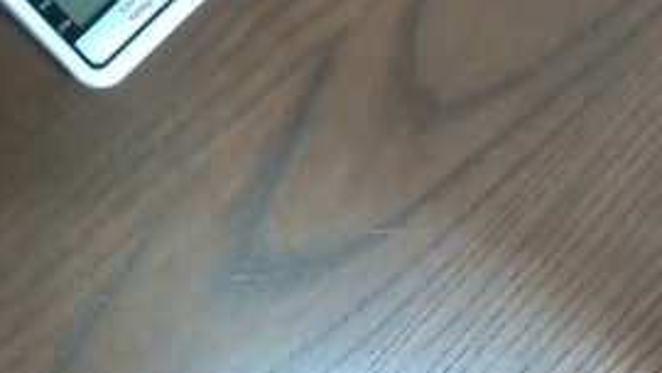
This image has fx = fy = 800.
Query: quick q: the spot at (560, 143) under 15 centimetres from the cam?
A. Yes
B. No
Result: B
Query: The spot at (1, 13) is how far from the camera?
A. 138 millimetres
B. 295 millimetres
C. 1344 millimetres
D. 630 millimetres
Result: B
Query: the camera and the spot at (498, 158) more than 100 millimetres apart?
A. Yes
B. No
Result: A
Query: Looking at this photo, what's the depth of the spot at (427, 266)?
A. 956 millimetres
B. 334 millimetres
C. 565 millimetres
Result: B
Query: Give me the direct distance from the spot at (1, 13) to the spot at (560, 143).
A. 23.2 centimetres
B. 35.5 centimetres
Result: A
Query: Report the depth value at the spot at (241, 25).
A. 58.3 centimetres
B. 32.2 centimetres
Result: B
